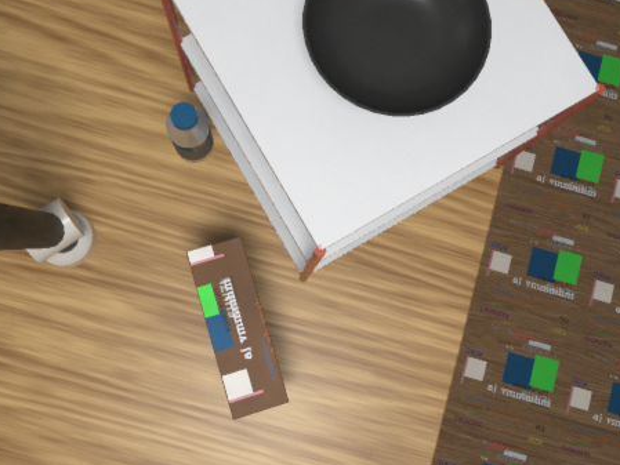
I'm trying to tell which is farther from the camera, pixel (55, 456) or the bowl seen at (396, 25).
Pixel (55, 456)

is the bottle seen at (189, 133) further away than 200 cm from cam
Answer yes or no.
No

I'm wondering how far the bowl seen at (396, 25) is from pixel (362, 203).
16.8 cm

